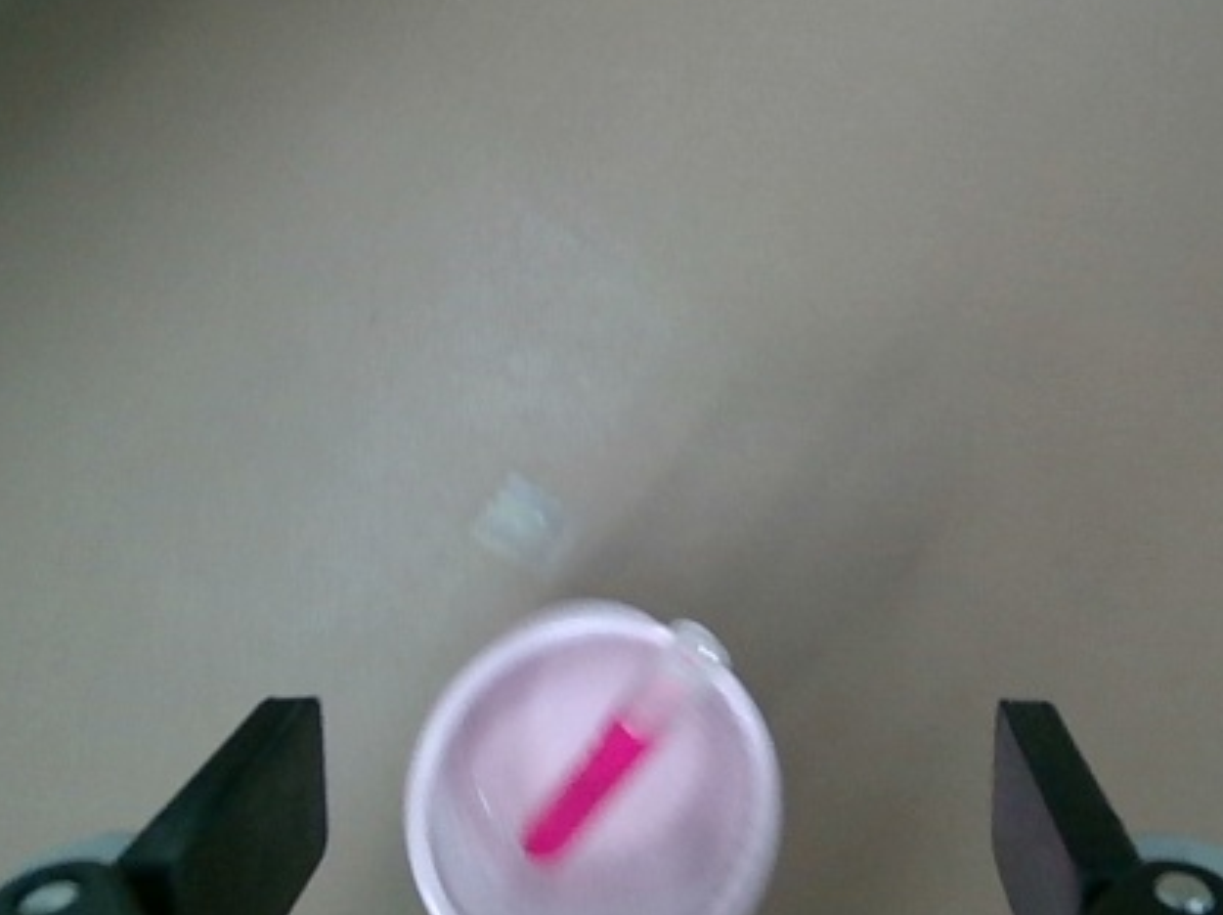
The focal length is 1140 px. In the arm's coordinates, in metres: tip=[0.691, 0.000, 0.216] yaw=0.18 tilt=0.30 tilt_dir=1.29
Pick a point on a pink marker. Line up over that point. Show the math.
Pink marker: pixel (593, 787)
Spot straight below the gripper: (629, 626)
Gap right in the picture ≈ -0.009 m
Gap up in the picture ≈ -0.048 m
Picture right, in the arm's axes = (cos(yaw), sin(yaw)) = (cos(0.18), sin(0.18)) = (0.984, 0.179)
Picture up, in the arm's axes = (-sin(yaw), cos(yaw)) = (-0.179, 0.984)
Move = gap right × picture right + gap up × picture up = -0.009 × (0.984, 0.179) + (-0.048) × (-0.179, 0.984) = (0.000, -0.049) m
Goal = tip + move = (0.691, 0.000) + (0.000, -0.049) = (0.691, -0.049) m
Length of the move = √(0.000² + (-0.049)²) = 0.049 m
Lined up already (within 0.02 m)? 0.049 ≥ 0.02, so no
